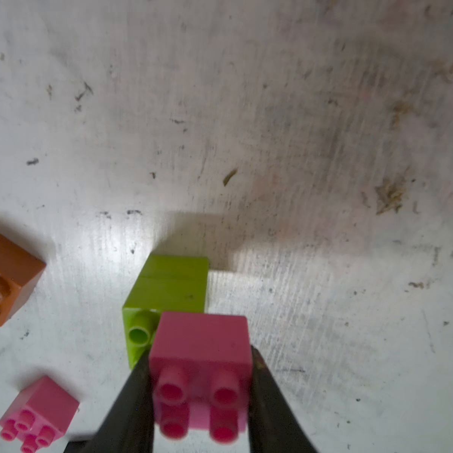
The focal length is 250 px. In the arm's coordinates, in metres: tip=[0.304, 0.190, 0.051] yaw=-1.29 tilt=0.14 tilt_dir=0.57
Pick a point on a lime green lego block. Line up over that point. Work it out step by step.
Lime green lego block: pixel (170, 285)
Going straight down, the gripper lands at: (203, 365)
Error right in the image ≈ -0.015 m
Error up in the image ≈ 0.015 m
Image right, in the arm's axes = (cos(yaw), sin(yaw)) = (cos(-1.29), sin(-1.29)) = (0.277, -0.961)
Image up, in the arm's axes = (-sin(yaw), cos(yaw)) = (0.961, 0.277)
Move = error right × image right + error up × image up = -0.015 × (0.277, -0.961) + 0.015 × (0.961, 0.277) = (0.010, 0.019) m
Goal = tip + move = (0.304, 0.190) + (0.010, 0.019) = (0.314, 0.209) m
Distance to move = √(0.010² + 0.019²) = 0.021 m
Lined up already (within 0.02 m)? 0.021 ≥ 0.02, so no
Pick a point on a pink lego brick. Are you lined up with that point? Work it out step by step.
Pink lego brick: pixel (201, 356)
Going straight down, the gripper lands at: (203, 365)
Error right in the image ≈ 0.000 m
Error up in the image ≈ 0.017 m
Image right, in the arm's axes = (cos(yaw), sin(yaw)) = (cos(-1.29), sin(-1.29)) = (0.277, -0.961)
Image up, in the arm's axes = (-sin(yaw), cos(yaw)) = (0.961, 0.277)
Move = error right × image right + error up × image up = 0.000 × (0.277, -0.961) + 0.017 × (0.961, 0.277) = (0.016, 0.005) m
Goal = tip + move = (0.304, 0.190) + (0.016, 0.005) = (0.320, 0.195) m
Distance to move = √(0.016² + 0.005²) = 0.017 m
Lined up (within 0.02 m)? 0.017 < 0.02, so yes
